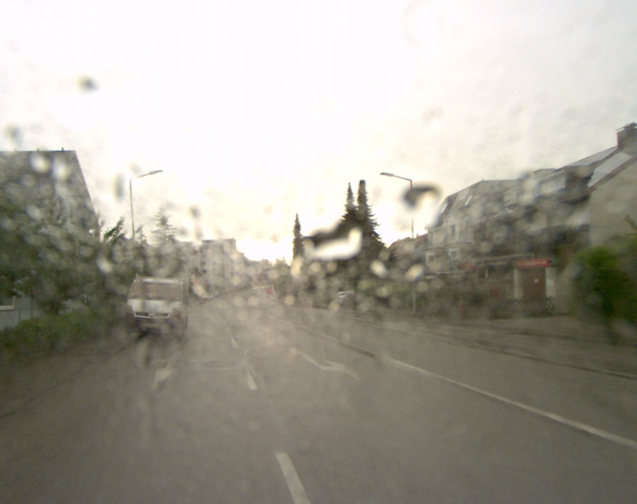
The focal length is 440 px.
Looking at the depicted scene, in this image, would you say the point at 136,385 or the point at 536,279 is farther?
the point at 536,279

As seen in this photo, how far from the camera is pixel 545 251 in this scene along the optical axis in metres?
32.3

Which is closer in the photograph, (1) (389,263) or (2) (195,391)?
(2) (195,391)

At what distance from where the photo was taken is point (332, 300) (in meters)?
58.6

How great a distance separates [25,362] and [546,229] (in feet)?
98.7

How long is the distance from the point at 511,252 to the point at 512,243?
2.36 feet

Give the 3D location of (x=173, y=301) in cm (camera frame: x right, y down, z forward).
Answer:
(-512, 174, 1472)

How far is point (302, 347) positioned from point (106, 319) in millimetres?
8064

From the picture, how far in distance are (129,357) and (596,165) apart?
32.8 meters

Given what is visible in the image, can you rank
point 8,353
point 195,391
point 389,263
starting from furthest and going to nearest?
point 389,263, point 8,353, point 195,391

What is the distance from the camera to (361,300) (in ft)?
127

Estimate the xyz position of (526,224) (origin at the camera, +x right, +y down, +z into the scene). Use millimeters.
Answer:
(15966, -1903, 37746)

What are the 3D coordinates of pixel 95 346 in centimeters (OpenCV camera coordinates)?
(-685, 287, 1255)

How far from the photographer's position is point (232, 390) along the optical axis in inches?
292

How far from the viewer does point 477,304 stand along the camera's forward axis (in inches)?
924

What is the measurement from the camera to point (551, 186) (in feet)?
126

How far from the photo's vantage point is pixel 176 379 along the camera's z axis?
27.1 ft

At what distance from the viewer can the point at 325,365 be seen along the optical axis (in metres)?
9.90

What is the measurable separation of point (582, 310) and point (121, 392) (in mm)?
15262

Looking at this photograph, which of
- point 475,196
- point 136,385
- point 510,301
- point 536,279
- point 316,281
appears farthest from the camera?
point 316,281

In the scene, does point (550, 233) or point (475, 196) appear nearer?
point (550, 233)

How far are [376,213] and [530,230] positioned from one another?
112ft

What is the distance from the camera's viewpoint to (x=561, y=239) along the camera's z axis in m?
28.8
